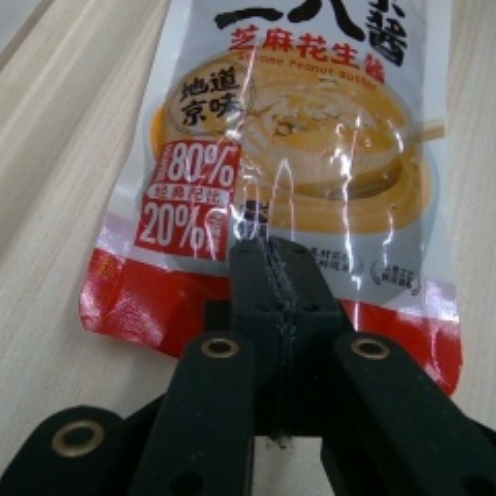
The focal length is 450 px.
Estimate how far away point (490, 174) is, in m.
0.14
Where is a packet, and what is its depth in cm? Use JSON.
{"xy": [290, 149], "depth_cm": 11.3}
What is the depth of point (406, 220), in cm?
11.6
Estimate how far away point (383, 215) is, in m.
0.11
